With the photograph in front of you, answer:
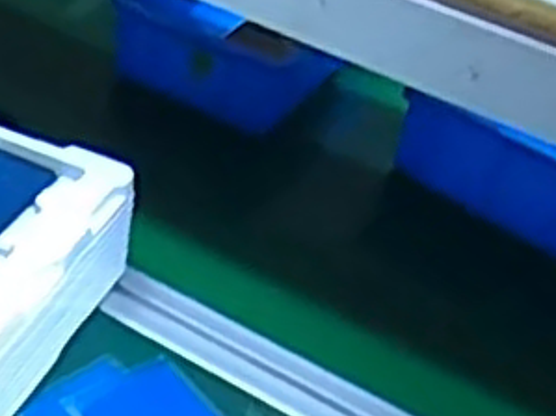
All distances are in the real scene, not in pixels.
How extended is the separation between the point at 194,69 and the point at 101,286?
194 mm

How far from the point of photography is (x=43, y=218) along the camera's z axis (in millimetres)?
583

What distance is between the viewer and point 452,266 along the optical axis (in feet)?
2.563

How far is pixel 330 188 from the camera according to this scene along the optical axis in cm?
80.7

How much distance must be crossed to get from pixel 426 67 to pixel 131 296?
0.732ft

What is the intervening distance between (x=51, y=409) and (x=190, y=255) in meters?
0.144

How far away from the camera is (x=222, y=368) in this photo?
0.613 meters

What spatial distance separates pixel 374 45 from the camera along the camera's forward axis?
51.8 centimetres

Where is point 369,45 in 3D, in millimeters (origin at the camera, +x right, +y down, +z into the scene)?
(37, -69, 520)

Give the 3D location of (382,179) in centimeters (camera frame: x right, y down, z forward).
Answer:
(6.6, -1.8, 78.6)

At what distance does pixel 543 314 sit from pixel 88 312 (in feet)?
0.970

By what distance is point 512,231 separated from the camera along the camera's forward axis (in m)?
0.743

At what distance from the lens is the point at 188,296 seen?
649mm

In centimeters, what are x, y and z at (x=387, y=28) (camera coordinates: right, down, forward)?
(4.4, -7.5, 51.3)

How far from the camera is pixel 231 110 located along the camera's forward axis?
0.781 meters

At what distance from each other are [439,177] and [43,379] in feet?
0.978

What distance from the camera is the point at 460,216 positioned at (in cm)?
76.5
